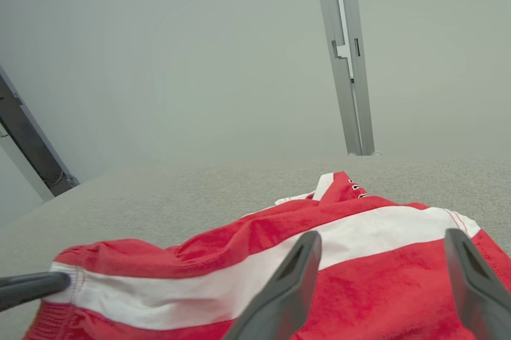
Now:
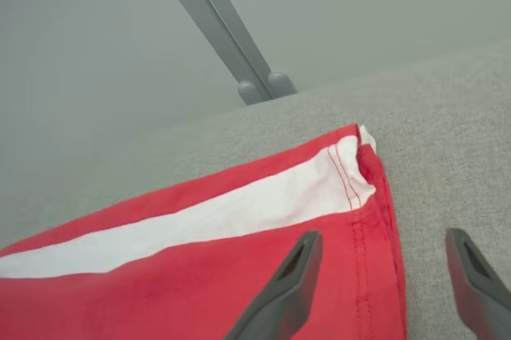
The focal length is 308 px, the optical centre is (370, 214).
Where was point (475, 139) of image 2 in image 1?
out of view
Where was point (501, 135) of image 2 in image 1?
out of view
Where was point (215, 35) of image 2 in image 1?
[347, 117]
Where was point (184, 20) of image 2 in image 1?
[332, 103]
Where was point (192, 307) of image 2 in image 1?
hidden
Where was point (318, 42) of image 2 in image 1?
[415, 138]
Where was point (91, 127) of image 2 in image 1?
[218, 155]
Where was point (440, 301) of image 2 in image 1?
out of view
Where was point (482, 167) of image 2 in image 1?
out of view
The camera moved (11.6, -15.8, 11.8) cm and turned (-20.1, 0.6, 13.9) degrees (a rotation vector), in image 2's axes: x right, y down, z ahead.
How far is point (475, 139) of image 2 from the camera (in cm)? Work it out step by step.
Same point in image 1: out of view, so can't triangulate
Depth: about 18.1 cm
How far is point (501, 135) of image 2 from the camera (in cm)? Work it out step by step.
Same point in image 1: out of view, so can't triangulate
Depth: about 17.8 cm
